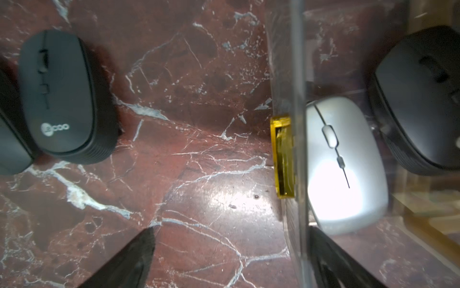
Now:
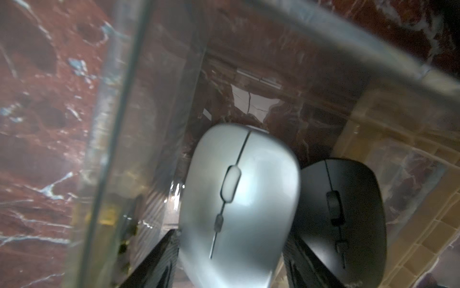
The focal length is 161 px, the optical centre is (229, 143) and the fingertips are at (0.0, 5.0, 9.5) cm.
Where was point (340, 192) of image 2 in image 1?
[431, 55]
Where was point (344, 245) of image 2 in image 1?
[458, 93]
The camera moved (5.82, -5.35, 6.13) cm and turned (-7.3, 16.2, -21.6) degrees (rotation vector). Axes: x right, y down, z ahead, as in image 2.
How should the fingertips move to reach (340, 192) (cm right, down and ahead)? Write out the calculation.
Same point in image 1: (431, 55)
Lens distortion: small, but non-square pixels can throw off triangulation
Estimated depth ≈ 9.6 cm
Right of the camera ≈ 6.6 cm
Down from the camera ≈ 2.7 cm
From the fingertips = (right, down, depth) - fingertips = (6.6, 2.7, 9.6) - (0.0, 5.0, 9.5) = (6.6, -2.3, 0.1) cm
If I closed now, would that point be between the fingertips? no
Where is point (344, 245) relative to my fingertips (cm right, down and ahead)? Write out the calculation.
Same point in image 1: (458, 93)
Lens distortion: small, but non-square pixels can throw off triangulation
Estimated depth ≈ 9.7 cm
Right of the camera ≈ 6.9 cm
Down from the camera ≈ 5.7 cm
From the fingertips = (right, down, depth) - fingertips = (6.9, 5.7, 9.7) - (0.0, 5.0, 9.5) = (6.9, 0.7, 0.2) cm
If I closed now, would that point be between the fingertips? no
